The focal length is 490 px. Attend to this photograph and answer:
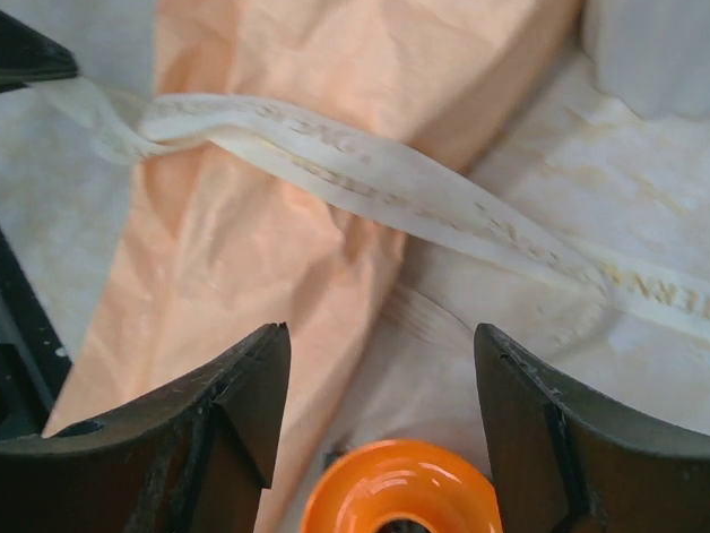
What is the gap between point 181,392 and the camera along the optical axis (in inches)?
3.72

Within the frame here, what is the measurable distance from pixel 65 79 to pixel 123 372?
17.0 cm

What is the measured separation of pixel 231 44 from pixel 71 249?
0.171 meters

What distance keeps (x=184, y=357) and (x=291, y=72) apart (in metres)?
0.131

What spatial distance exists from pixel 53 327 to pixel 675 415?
0.361m

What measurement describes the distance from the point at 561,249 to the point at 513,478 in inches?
5.71

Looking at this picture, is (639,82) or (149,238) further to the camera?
(149,238)

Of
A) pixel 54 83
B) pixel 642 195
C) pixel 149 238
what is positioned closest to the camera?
pixel 642 195

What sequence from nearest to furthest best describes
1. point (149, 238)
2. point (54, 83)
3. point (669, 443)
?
point (669, 443)
point (149, 238)
point (54, 83)

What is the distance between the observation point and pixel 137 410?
0.086 meters

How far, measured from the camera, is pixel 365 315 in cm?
21.0

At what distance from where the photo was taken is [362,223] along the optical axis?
0.212 metres

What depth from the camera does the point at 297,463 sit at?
0.217 metres

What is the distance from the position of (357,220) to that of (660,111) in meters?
0.148

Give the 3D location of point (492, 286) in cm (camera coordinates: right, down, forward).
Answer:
(6.6, 1.0, 23.1)

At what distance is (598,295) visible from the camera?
8.42 inches

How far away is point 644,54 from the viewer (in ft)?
0.610

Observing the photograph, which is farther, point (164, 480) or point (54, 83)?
point (54, 83)

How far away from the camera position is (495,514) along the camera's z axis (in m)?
0.188

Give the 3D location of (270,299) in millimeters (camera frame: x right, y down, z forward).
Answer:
(-35, 14, 212)

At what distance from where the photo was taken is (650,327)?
20.4cm

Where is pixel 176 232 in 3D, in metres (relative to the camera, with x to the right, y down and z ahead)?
(-0.087, -0.017, 0.247)

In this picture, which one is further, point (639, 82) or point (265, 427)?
point (639, 82)
